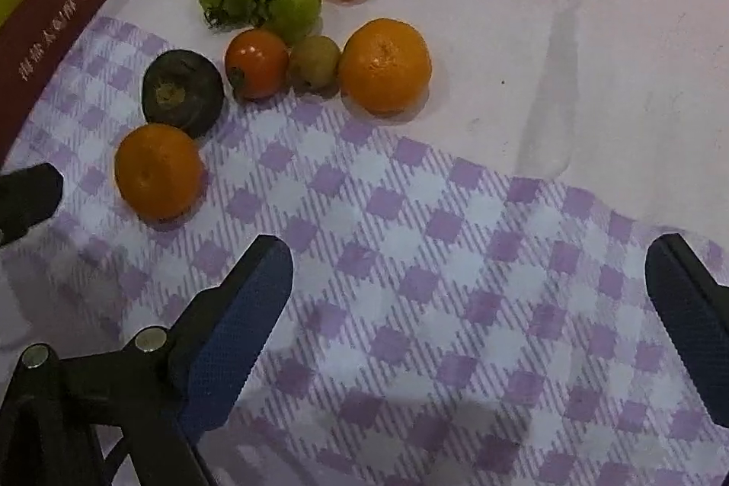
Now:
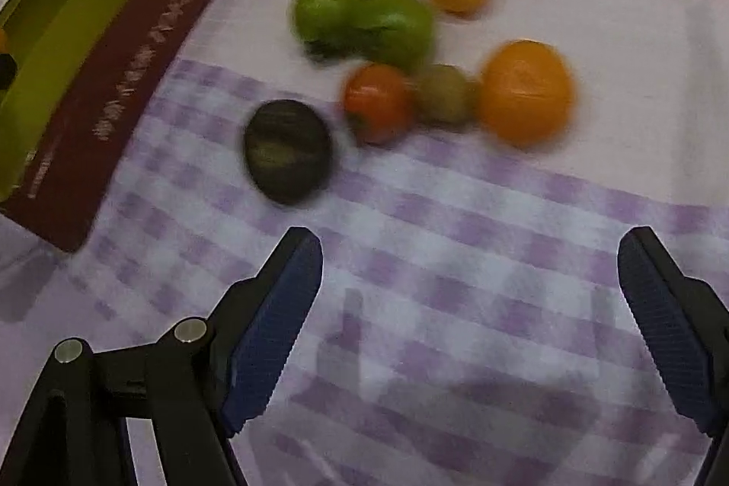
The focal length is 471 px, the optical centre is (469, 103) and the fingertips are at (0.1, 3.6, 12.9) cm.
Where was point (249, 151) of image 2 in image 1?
[148, 94]
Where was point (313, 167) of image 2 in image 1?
[197, 110]
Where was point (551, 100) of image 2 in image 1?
[406, 72]
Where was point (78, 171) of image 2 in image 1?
out of view
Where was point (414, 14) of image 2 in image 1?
out of view
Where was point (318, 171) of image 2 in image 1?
[203, 119]
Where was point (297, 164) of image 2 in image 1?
[185, 104]
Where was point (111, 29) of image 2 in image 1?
out of view
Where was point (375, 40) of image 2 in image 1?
[265, 10]
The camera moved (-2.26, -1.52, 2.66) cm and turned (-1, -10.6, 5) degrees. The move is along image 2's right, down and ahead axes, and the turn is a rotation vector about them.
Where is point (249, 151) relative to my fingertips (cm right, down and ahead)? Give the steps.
Match in image 1: (148, 94)
Lens distortion: significant, but it mostly cancels in the depth
Without the rotation = (148, 94) rotated by (1, 10.6, -5) degrees = (262, 109)
Parallax in y = 109 − 151 = -42 px
Pixels from centre = 109 − 103 = 6 px
Depth = (focal length × move down − pixels from centre × move ahead) / parallax = (471 × (-1.52) − 6 × 2.66) / (-42) = (-715.92 − 15.96) / (-42) = -731.88 / (-42) = 17.4 cm
Right of the camera ≈ -8.8 cm
Down from the camera ≈ 2.0 cm
From the fingertips = (right, down, depth) − fingertips = (-8.8, 2.0, 17.4) − (0.1, 3.6, 12.9) = (-8.9, -1.6, 4.5) cm
If I closed now, would that point be between the fingertips? no
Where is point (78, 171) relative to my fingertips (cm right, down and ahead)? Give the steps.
Match in image 1: out of view, so can't triangulate
Depth ≈ 16.5 cm
Right of the camera ≈ -18.7 cm
Down from the camera ≈ 3.3 cm
From the fingertips = (right, down, depth) − fingertips = (-18.7, 3.3, 16.5) − (0.1, 3.6, 12.9) = (-18.8, -0.3, 3.6) cm
If I closed now, would that point be between the fingertips? no
